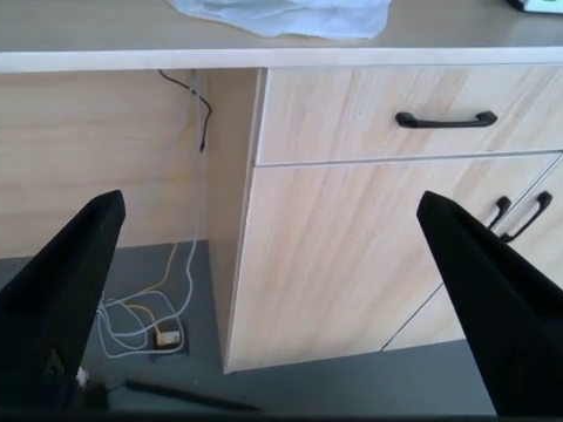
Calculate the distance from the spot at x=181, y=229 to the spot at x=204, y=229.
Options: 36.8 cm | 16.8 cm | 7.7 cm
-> 7.7 cm
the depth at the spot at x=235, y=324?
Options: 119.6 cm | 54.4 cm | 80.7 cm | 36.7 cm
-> 80.7 cm
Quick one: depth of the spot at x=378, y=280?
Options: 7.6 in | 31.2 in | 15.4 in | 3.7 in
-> 31.2 in
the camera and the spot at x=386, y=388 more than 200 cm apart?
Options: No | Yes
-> No
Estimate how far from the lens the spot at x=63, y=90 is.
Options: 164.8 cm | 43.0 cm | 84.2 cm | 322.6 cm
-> 84.2 cm
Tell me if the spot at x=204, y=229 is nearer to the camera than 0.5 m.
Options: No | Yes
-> No
